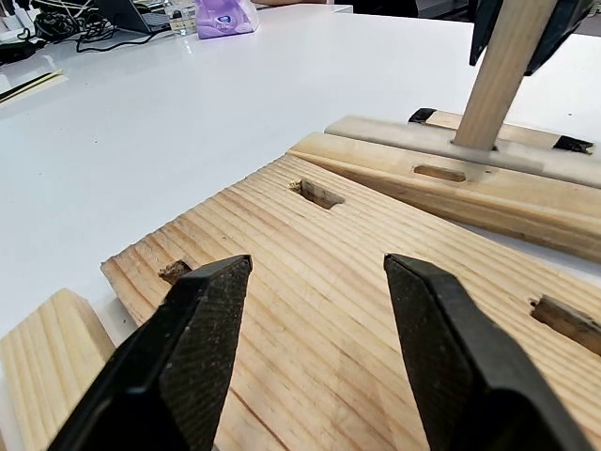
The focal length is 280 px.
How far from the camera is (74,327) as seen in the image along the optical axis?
5.15 inches

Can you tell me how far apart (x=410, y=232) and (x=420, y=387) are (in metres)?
0.092

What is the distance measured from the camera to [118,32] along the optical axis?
0.769 meters

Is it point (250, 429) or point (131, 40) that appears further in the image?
point (131, 40)

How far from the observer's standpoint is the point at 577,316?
0.370ft

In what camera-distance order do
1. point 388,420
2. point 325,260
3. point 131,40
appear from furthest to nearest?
point 131,40, point 325,260, point 388,420

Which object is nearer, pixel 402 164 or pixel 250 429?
pixel 250 429

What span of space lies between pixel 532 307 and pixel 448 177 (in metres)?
0.096

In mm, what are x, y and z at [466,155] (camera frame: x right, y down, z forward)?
(107, -59, 193)

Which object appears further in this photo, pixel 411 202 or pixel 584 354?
pixel 411 202

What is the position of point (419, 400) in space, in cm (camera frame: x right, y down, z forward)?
(2.8, 4.0, 7.3)

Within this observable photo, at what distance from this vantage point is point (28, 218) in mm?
229

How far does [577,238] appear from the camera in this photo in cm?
14.7

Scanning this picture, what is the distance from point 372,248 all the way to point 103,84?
562mm

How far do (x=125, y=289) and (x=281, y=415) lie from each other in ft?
0.322

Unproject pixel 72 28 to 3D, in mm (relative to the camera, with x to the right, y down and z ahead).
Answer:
(-695, -633, 823)

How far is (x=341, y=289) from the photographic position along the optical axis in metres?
0.129

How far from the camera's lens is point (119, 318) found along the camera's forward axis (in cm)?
15.5

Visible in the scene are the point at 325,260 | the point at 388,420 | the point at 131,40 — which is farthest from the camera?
the point at 131,40

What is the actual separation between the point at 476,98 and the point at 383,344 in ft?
0.555

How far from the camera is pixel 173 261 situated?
15.0 cm

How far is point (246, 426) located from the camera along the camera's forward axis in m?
0.097

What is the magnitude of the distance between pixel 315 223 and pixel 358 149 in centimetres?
8.3
